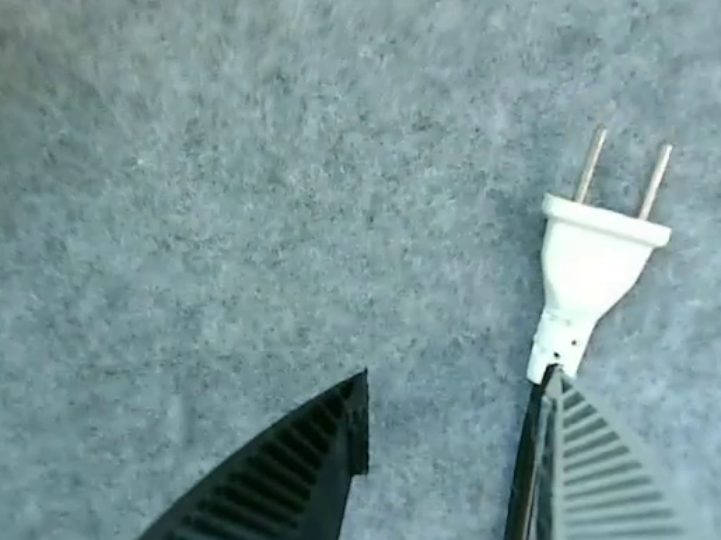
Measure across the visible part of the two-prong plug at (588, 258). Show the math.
Actual span: about 2.0 cm
Endpoints: (540, 254), (646, 264)
Apparent span = sqrt((646 - 540)^2 + (264 - 254)^2) = 106 px
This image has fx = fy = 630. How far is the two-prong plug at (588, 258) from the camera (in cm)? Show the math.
Depth = focal length * actual span / apparent span = 630 * 2.0 / 106 = 11.9 cm
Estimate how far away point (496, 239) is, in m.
0.135
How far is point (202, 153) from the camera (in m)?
0.146
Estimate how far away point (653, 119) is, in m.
0.127
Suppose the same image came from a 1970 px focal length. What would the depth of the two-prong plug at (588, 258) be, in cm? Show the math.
Depth = focal length * actual span / apparent span = 1970 * 2.0 / 106 = 37.2 cm
